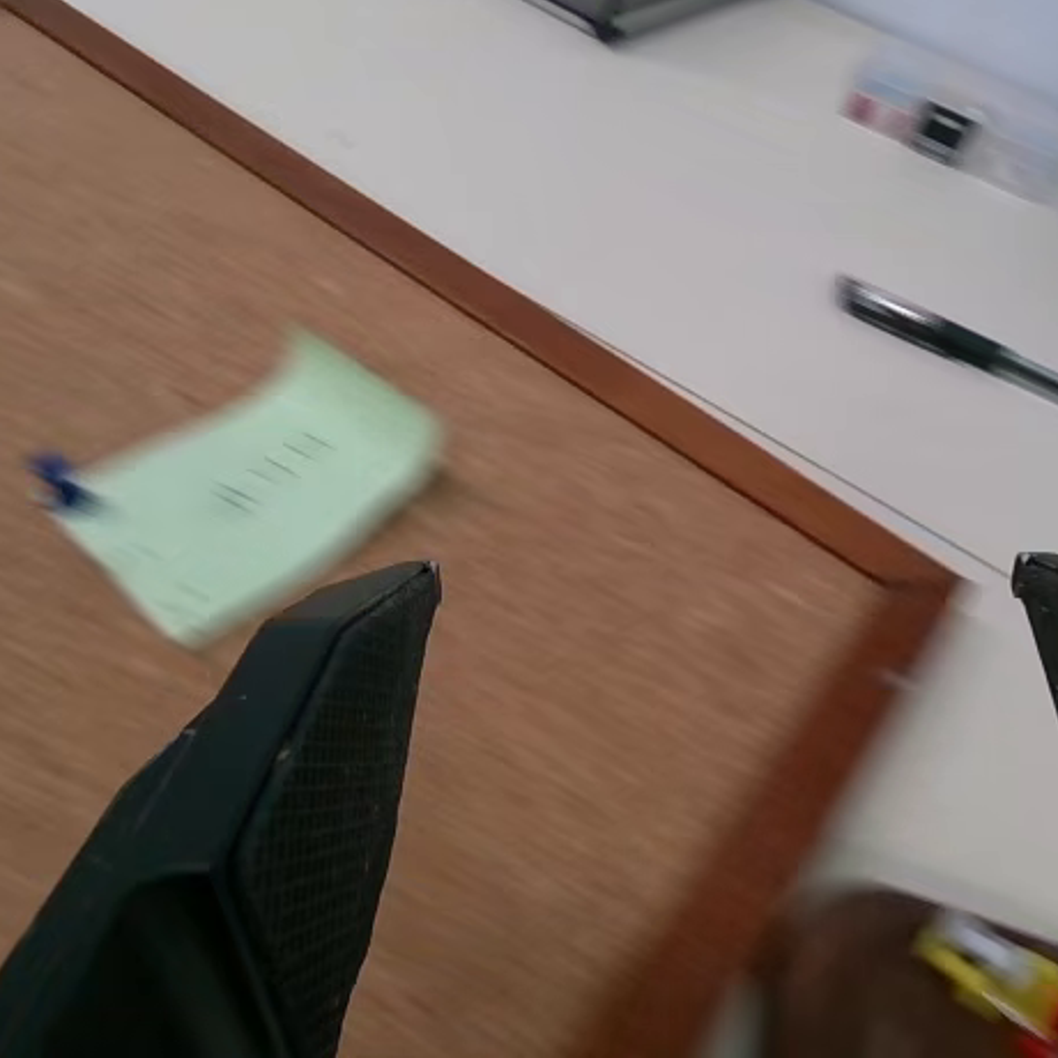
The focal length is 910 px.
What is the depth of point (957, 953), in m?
0.167
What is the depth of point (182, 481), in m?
0.199
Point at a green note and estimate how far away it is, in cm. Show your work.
Pixel: (249, 514)
Edges: (112, 578), (404, 394)
Size in pixels = sqrt((404 - 112)**2 + (578 - 394)**2) = 345 px
Actual size ~ 8.1 cm
Depth = focal length * actual size / size in pixels = 910 * 8.1 / 345 = 21.4 cm
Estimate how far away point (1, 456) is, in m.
0.193
